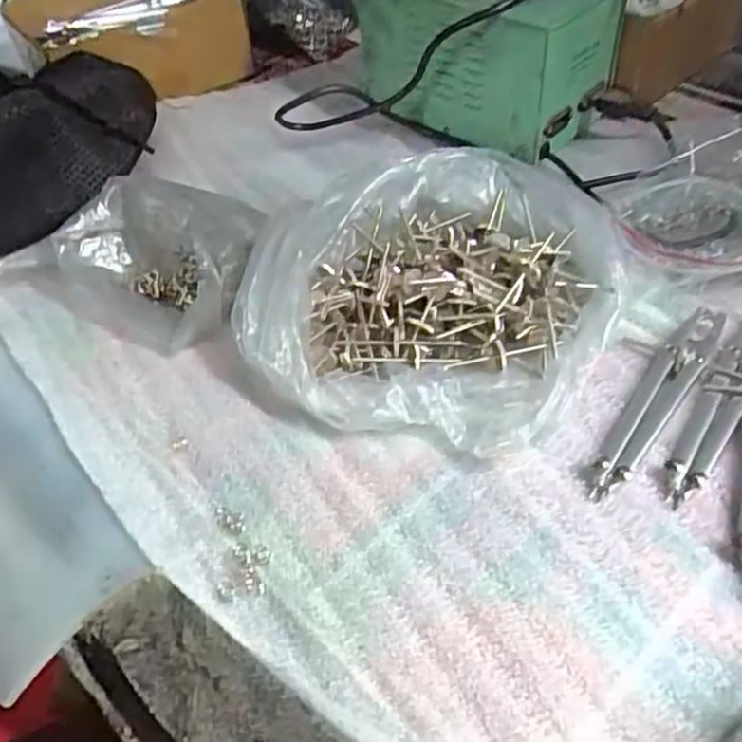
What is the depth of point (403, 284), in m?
0.357
